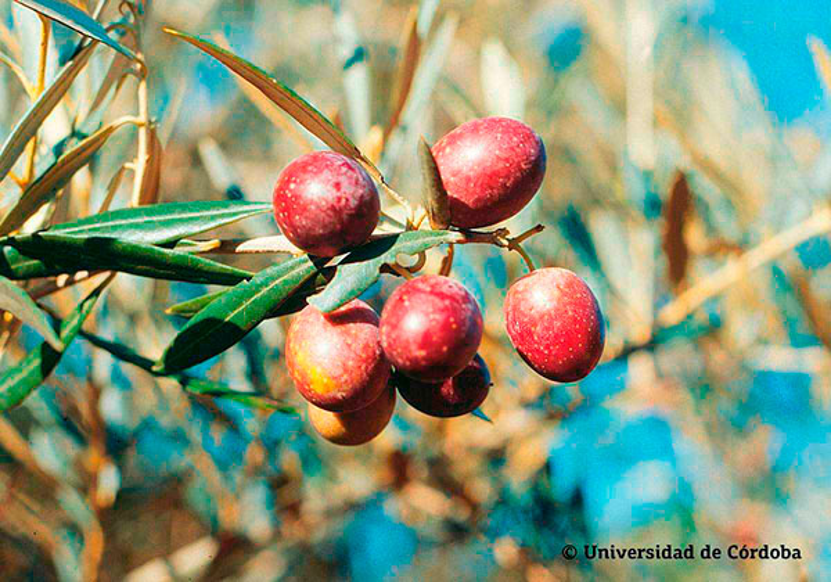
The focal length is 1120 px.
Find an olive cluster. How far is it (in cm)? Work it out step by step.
Pixel: (425, 304)
Edges: (301, 392), (544, 171)
Size in pixels = √((544 - 301)² + (392 - 171)²) = 328 px
Real size ≈ 6.0 cm
Distance from the camera = focal length × real size / size in pixels = 1120 × 6.0 / 328 = 20.5 cm
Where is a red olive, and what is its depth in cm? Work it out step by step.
Pixel: (489, 169)
Edges: (450, 222), (528, 126)
Size in pixels = √((528 - 450)² + (222 - 126)²) = 124 px
Real size ≈ 2.2 cm
Distance from the camera = focal length × real size / size in pixels = 1120 × 2.2 / 124 = 19.9 cm
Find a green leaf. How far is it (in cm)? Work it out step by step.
Pixel: (162, 222)
Edges: (49, 230), (270, 208)
Size in pixels = √((270 - 49)² + (230 - 208)²) = 222 px
Real size ≈ 4.0 cm
Distance from the camera = focal length × real size / size in pixels = 1120 × 4.0 / 222 = 20.2 cm
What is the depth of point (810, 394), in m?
0.436
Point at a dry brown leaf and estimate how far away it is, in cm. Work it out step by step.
Pixel: (676, 229)
Edges: (675, 287), (679, 172)
Size in pixels = √((679 - 675)² + (287 - 172)²) = 115 px
Real size ≈ 3.4 cm
Distance from the camera = focal length × real size / size in pixels = 1120 × 3.4 / 115 = 33.1 cm
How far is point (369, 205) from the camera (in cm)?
19.1
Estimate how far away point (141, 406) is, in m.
0.362
